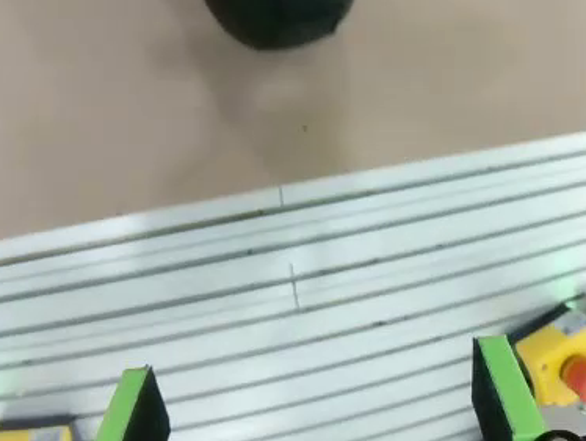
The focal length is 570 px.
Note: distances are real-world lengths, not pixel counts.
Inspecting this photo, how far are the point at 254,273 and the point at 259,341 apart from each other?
0.062 m

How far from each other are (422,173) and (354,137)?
0.578 feet

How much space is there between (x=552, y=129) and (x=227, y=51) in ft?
0.670

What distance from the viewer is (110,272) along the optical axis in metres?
0.439

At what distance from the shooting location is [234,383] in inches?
19.10

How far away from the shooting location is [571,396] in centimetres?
47.9

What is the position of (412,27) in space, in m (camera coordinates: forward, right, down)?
(0.296, 0.066, -0.106)

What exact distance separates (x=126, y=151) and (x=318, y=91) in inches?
4.17

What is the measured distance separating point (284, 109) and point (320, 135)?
0.024m

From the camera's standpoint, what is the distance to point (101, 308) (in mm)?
445

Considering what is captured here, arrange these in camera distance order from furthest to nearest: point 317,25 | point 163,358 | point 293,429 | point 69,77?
point 293,429, point 163,358, point 69,77, point 317,25

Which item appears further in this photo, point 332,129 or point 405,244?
point 405,244

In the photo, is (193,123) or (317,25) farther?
(193,123)

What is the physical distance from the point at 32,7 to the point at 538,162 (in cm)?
42.8

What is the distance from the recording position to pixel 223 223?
17.55 inches

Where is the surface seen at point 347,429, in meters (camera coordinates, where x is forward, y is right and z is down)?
(0.520, 0.051, 0.200)

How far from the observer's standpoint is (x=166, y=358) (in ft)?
1.533

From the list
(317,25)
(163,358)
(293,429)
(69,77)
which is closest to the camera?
(317,25)

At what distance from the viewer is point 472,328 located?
1.693 ft

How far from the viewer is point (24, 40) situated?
259mm

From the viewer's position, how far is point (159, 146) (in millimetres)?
288

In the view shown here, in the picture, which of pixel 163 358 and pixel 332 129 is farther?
pixel 163 358

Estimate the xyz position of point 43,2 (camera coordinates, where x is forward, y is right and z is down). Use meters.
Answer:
(0.256, -0.128, -0.110)
